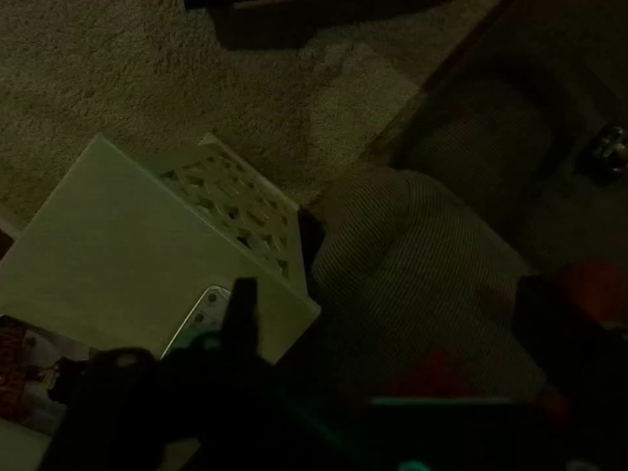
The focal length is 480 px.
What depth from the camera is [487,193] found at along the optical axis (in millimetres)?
789

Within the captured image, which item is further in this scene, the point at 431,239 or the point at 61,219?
the point at 431,239

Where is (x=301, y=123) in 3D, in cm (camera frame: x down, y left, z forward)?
(-26.8, 3.1, 114.8)

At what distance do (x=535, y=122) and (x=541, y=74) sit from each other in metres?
0.072

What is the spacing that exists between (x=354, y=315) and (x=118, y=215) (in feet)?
0.910

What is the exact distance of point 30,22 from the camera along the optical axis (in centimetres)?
107.2

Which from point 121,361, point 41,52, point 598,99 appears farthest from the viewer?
point 41,52

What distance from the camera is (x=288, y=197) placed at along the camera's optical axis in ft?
3.839

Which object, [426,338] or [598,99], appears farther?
[598,99]

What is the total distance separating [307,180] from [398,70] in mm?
333

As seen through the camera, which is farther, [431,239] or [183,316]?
[431,239]

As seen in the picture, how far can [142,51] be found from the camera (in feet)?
3.594

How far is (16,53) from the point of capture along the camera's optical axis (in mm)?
1086

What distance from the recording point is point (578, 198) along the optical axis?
80.0cm

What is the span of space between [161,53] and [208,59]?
10.7 centimetres

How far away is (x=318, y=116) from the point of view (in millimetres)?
1147

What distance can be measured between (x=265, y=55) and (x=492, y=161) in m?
0.599

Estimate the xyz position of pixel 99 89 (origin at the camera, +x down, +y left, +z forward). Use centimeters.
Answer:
(-34.3, 50.4, 111.1)

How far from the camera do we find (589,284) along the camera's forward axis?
78.8cm

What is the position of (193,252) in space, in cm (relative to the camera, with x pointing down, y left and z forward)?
(1.5, 11.0, 43.5)

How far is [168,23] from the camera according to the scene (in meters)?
1.085

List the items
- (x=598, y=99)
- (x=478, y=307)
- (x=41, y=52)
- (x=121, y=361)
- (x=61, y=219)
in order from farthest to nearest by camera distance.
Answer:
(x=41, y=52), (x=598, y=99), (x=478, y=307), (x=61, y=219), (x=121, y=361)

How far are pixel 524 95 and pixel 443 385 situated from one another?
0.481 metres
